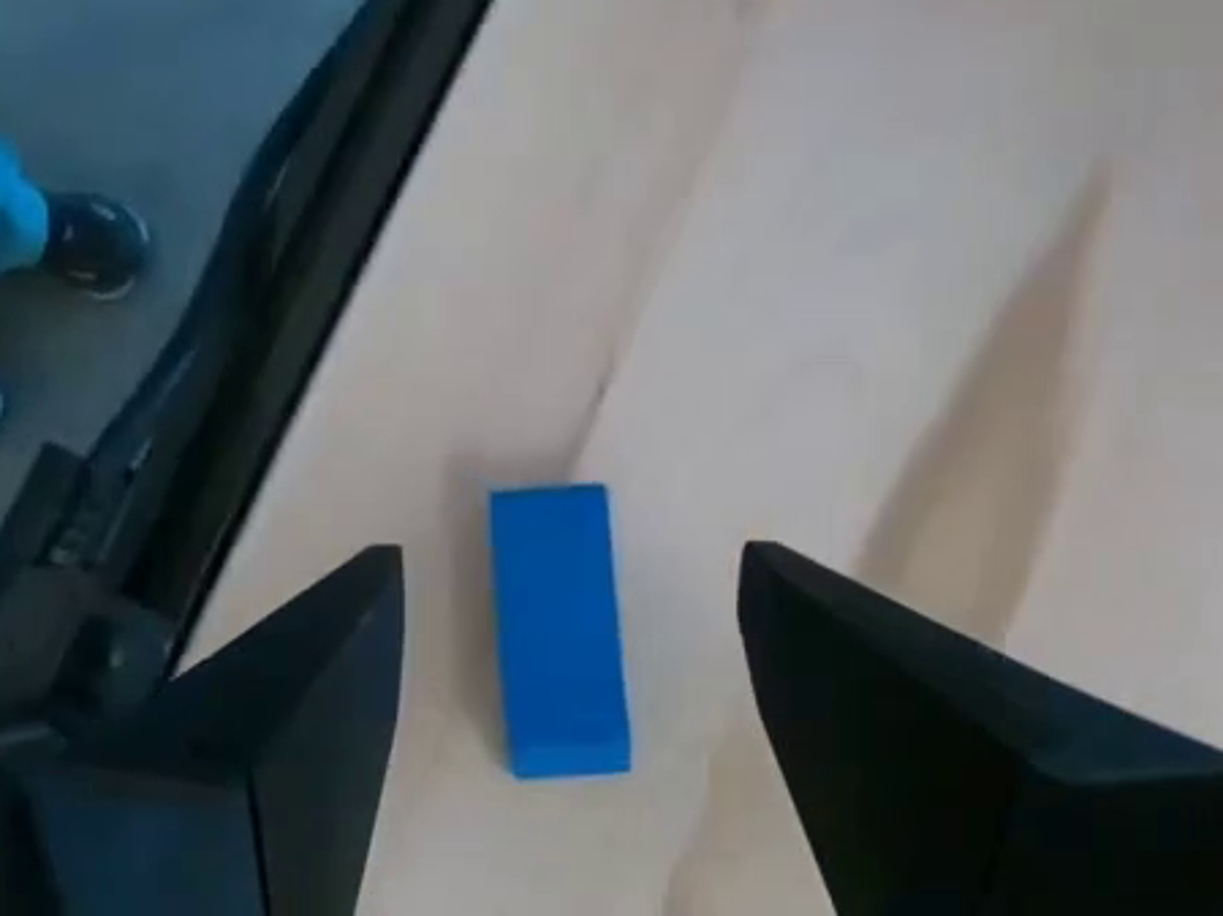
<question>1 cm wide hole, the blue eraser located at column 561, row 629 pass or not
True or false?</question>
<answer>False</answer>
<question>Whats the length of the blue eraser located at column 561, row 629
No need to be exact.</question>
<answer>5 cm</answer>
